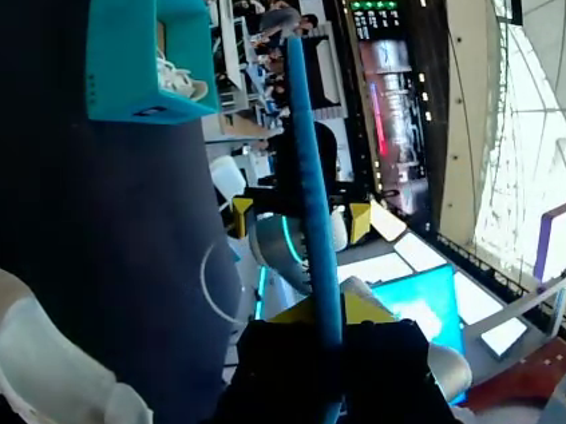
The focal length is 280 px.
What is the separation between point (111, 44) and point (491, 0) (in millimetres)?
6324

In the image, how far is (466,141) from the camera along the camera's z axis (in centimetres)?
501.3

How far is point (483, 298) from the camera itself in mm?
2881

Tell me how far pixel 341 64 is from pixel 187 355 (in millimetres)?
7508

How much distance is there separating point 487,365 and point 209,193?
283.2 centimetres

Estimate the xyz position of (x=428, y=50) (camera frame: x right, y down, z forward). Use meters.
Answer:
(3.271, -3.772, 5.147)

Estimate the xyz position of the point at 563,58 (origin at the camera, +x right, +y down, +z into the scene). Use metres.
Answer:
(4.705, -2.594, 2.440)

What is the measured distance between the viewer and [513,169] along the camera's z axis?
4.074 metres

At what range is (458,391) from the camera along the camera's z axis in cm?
38.7

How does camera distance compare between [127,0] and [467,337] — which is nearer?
[127,0]

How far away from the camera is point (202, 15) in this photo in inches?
24.12

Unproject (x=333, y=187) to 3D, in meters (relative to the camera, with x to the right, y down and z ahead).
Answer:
(0.057, -0.027, 0.315)

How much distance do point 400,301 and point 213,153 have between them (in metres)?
2.970

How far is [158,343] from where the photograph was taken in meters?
0.445

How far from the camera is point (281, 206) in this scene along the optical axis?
318mm

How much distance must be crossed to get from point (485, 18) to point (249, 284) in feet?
22.132

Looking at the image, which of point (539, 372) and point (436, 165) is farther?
point (436, 165)

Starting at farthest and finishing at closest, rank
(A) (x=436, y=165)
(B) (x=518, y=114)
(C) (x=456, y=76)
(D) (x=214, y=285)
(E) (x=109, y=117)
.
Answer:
(A) (x=436, y=165)
(C) (x=456, y=76)
(B) (x=518, y=114)
(D) (x=214, y=285)
(E) (x=109, y=117)

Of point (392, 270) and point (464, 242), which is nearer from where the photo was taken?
point (392, 270)

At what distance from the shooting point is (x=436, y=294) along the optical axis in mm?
1380

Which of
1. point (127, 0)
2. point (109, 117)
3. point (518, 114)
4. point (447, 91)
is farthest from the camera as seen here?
point (447, 91)

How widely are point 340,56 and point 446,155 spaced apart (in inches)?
147.32

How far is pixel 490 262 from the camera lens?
4440 mm
